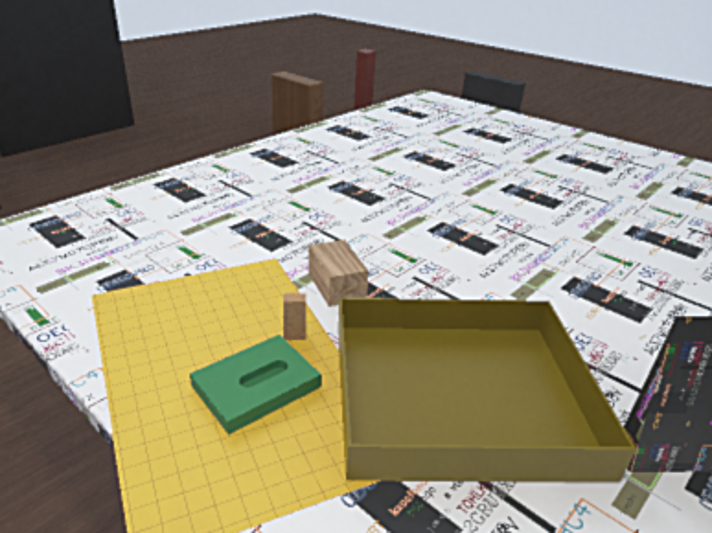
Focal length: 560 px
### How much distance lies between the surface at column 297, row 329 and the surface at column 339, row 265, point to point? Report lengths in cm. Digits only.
11

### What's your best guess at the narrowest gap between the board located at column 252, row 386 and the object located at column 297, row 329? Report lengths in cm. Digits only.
1

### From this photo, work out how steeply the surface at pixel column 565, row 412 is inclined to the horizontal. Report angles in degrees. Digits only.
0

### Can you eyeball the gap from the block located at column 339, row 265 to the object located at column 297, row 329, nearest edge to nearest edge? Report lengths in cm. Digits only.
6

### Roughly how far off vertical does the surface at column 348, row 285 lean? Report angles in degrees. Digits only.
0

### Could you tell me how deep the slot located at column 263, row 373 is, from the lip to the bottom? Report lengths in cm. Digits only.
1

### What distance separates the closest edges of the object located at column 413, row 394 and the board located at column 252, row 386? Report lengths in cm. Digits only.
2

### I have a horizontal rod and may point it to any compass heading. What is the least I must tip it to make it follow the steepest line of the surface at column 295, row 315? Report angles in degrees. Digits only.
90

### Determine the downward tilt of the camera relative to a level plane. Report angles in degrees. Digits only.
32

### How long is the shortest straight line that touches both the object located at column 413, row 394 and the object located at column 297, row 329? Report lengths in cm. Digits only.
4

